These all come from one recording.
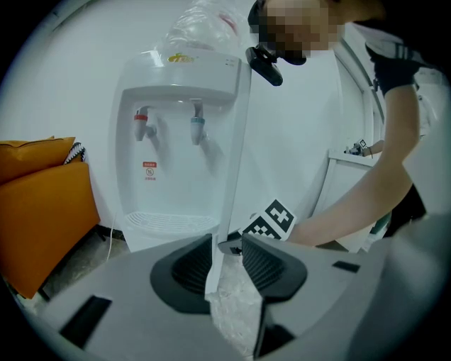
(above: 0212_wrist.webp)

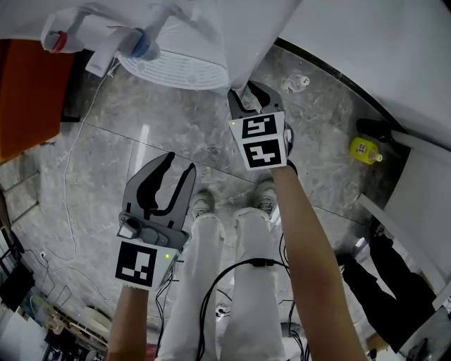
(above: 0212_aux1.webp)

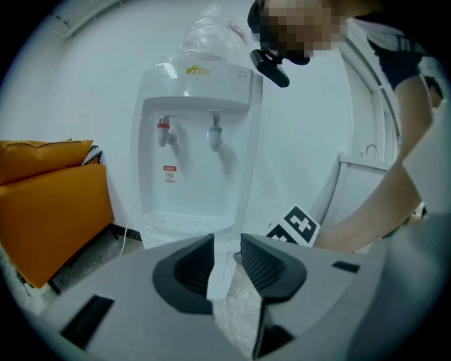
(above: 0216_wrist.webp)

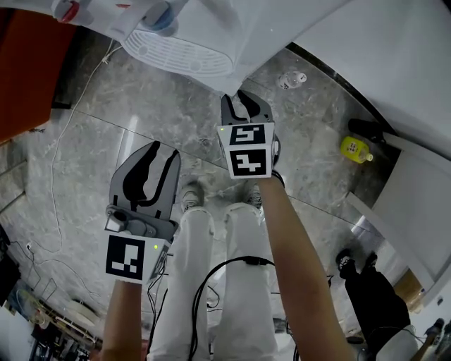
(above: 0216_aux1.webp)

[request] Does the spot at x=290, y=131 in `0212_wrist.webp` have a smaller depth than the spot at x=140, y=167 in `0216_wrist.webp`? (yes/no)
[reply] No.
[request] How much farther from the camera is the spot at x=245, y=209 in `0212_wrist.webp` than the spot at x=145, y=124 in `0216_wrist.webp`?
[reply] 0.398 m.
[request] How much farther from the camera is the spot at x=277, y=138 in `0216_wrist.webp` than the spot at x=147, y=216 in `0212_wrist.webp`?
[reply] 0.272 m.
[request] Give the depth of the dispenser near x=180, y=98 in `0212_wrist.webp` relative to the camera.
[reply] Around 0.182 m.
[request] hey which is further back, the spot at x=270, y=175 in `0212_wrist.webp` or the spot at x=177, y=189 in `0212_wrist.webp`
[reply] The spot at x=270, y=175 in `0212_wrist.webp`.
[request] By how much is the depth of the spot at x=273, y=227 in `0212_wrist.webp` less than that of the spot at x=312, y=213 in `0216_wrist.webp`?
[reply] 0.494 m.
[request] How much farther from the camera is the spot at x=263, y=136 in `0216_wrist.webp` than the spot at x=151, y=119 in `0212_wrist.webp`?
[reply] 0.303 m.
